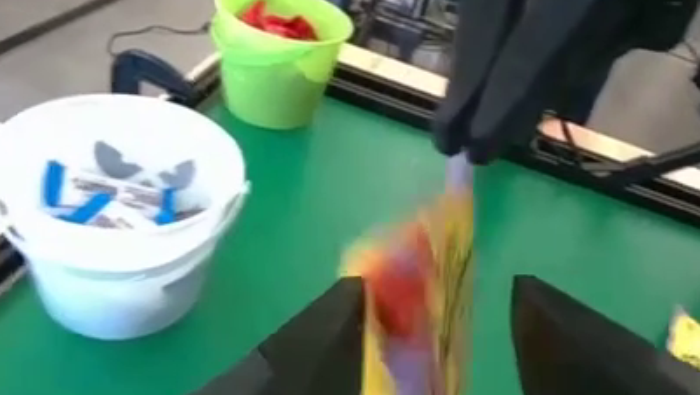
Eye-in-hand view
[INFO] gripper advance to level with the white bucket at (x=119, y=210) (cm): 27
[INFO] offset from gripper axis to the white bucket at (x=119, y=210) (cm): 20 left, then 8 down
